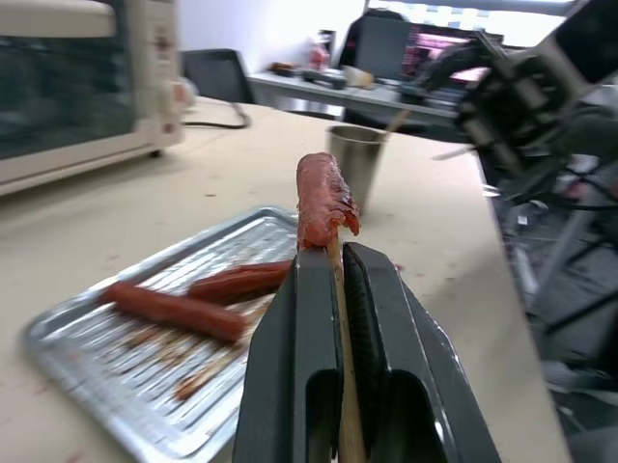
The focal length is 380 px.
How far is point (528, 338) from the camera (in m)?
0.27
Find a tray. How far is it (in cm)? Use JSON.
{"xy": [161, 388], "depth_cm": 19.1}
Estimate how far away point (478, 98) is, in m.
0.25
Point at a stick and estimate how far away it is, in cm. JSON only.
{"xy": [351, 433], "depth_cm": 6.4}
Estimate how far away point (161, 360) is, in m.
0.21
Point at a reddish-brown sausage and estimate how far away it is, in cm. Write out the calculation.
Pixel: (196, 315)
Endpoints: (104, 292), (245, 329)
Size in pixels = sqrt((245 - 104)**2 + (329 - 292)**2) = 146 px
True size ~ 9.4 cm
Distance = focal length * true size / size in pixels = 380 * 9.4 / 146 = 24.5 cm
